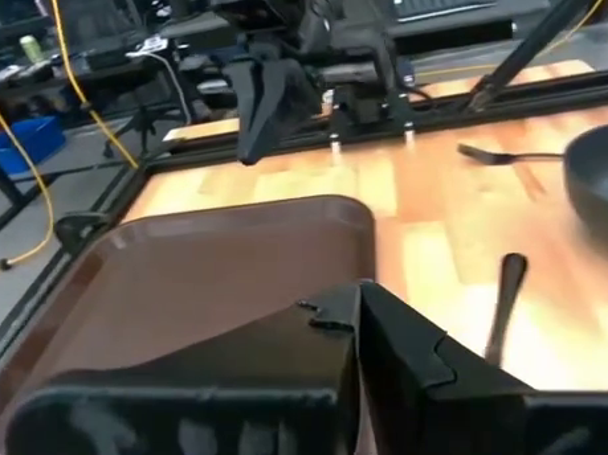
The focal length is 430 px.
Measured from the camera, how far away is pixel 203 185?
0.648 meters

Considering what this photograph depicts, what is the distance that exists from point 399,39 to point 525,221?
1.715ft

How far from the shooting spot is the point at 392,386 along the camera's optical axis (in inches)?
2.70

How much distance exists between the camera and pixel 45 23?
3117 mm

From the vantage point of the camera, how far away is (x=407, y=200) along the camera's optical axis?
1.674ft

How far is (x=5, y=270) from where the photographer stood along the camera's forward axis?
2192mm

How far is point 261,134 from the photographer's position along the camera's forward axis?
33.3 centimetres

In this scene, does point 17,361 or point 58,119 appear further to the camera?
point 58,119

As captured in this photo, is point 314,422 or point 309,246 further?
point 309,246

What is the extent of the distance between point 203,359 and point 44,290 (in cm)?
51.1

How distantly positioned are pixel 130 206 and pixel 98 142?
123.28 inches

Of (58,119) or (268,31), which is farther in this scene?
(58,119)

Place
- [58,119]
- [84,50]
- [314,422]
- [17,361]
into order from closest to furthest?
[314,422]
[17,361]
[84,50]
[58,119]

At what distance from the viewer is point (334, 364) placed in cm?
6.1

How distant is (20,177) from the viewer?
3102 mm

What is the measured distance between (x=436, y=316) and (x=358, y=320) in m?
0.312

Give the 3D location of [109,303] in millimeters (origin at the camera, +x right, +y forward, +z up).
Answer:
(-214, 469, -84)

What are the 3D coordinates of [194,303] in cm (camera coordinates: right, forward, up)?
(-11.4, 44.3, -7.9)

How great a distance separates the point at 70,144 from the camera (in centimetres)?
348.7

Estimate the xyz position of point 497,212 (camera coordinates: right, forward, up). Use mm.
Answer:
(207, 458, 16)

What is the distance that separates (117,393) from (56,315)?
1.610 feet

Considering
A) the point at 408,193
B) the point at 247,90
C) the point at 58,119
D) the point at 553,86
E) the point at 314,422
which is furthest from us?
the point at 58,119

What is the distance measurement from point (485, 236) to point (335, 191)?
0.649 ft
